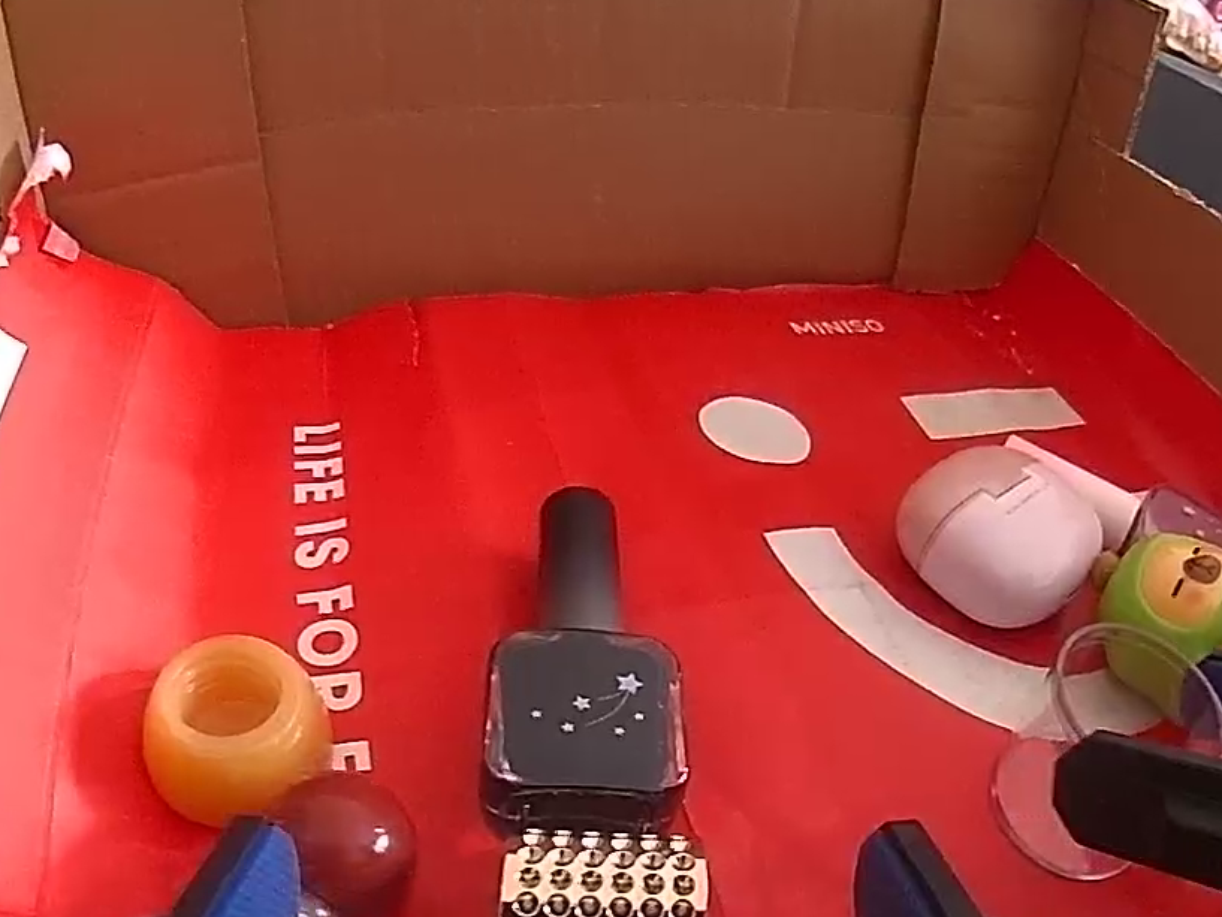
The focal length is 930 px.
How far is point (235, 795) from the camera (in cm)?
14.8
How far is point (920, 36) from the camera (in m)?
0.245
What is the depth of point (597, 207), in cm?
27.3
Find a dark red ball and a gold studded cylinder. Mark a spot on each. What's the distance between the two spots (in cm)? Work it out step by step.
Dark red ball: pixel (350, 827), depth ≈ 13.6 cm
Gold studded cylinder: pixel (591, 908), depth ≈ 12.6 cm
Offset in the image plane ≈ 3.8 cm
Depth offset = 13.6 - 12.6 = 1.0 cm
Total distance = √(offset in the image plane² + depth offset²) = √(3.8² + 1.0²) = 3.9 cm
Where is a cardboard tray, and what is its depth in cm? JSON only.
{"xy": [308, 112], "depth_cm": 23.0}
